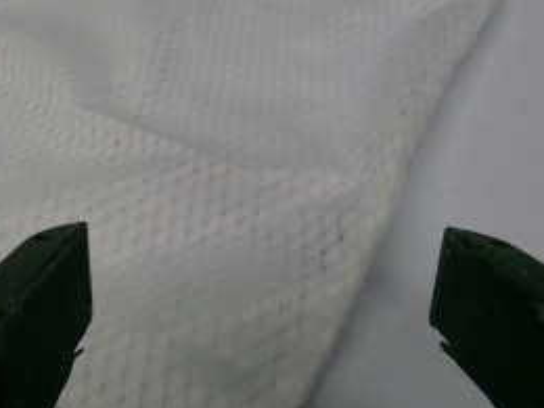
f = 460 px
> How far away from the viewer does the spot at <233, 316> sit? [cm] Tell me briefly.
14.9cm or so.
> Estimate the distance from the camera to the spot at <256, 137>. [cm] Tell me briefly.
That's 19.8cm.
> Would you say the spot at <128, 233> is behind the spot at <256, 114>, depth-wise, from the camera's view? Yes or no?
no
